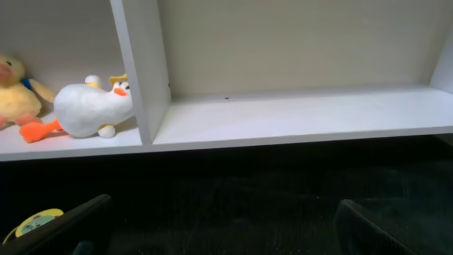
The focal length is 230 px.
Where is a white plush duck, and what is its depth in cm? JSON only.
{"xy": [89, 110], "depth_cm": 31.5}
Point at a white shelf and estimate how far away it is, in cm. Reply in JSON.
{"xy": [297, 116], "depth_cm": 37.5}
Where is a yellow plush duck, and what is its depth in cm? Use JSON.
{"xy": [14, 84], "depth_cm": 38.3}
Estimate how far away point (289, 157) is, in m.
0.426
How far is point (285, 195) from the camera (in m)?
0.341
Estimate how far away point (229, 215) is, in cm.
31.4
